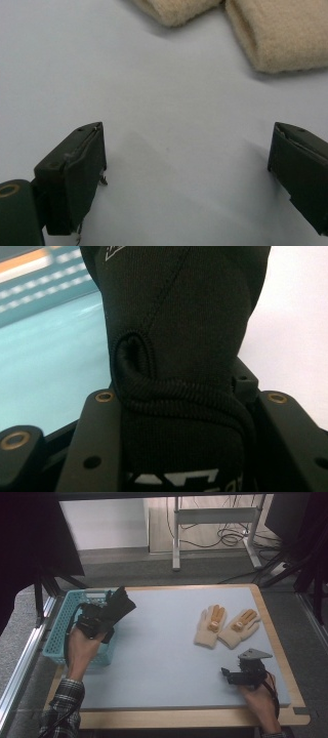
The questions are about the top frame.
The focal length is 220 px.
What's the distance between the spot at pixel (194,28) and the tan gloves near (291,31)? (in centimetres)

That's roughly 6.1 centimetres.

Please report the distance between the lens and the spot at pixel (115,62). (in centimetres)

About 13.8 centimetres from the camera.

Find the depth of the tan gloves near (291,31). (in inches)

It's about 4.7 inches away.

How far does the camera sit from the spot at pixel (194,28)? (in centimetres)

The depth is 15.2 centimetres.

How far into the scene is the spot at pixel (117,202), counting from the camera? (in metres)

Roughly 0.101 metres.

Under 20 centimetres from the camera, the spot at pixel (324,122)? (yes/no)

yes

